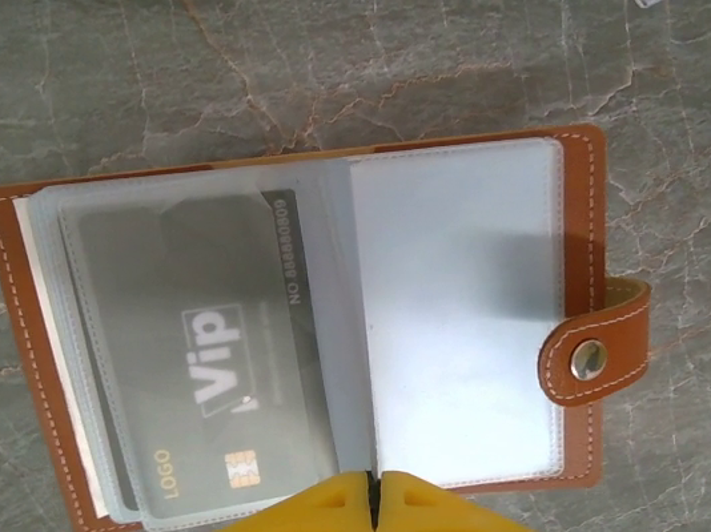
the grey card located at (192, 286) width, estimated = 6cm
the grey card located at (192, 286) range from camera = 13cm
